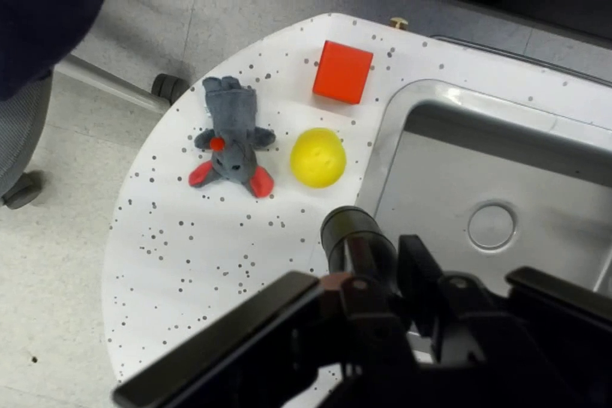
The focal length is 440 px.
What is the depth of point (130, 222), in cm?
30.0
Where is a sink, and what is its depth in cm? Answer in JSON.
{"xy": [489, 101], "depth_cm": 27.9}
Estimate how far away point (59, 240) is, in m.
0.867
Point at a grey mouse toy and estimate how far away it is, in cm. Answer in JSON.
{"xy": [233, 137], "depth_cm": 25.0}
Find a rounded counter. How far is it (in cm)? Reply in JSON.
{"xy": [189, 258], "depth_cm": 30.6}
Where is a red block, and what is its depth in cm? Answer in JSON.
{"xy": [343, 72], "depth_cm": 25.2}
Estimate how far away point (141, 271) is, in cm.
30.6
